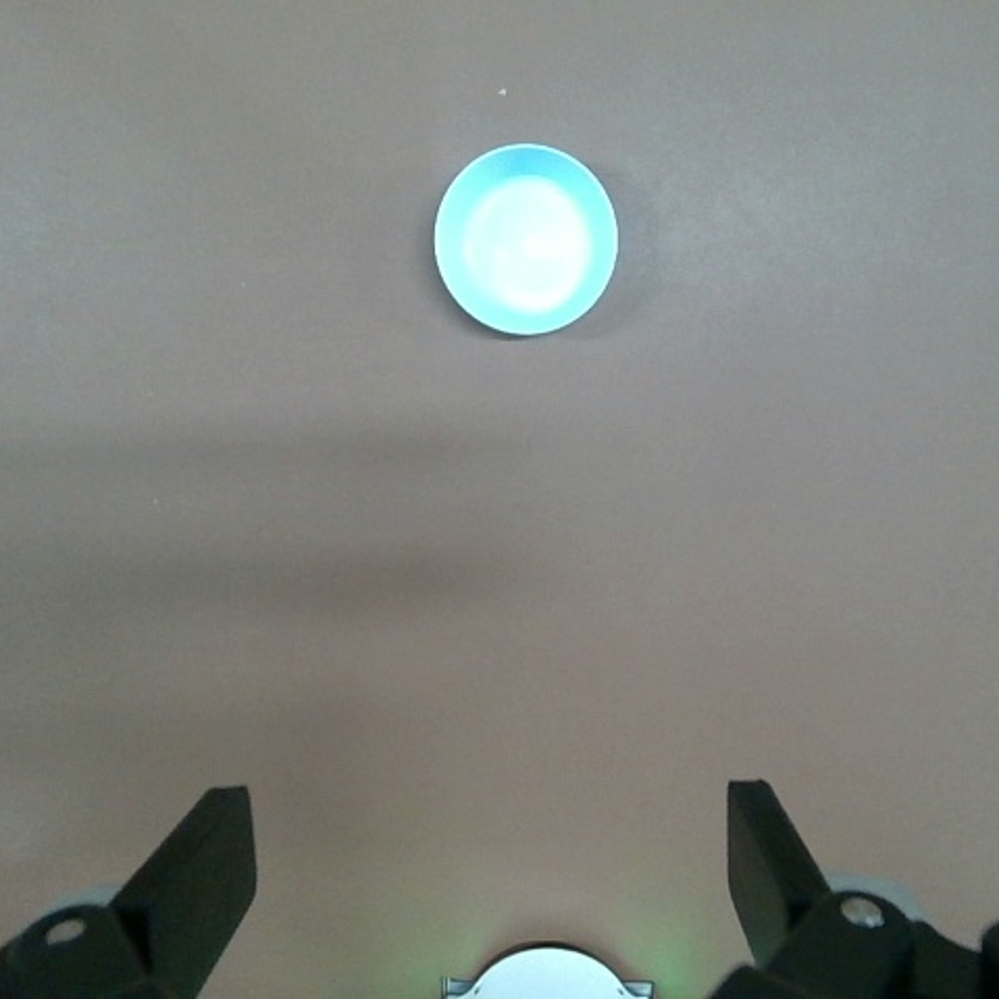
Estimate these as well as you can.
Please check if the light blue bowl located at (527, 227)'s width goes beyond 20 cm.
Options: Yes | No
No

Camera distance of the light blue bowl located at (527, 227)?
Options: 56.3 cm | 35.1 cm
56.3 cm

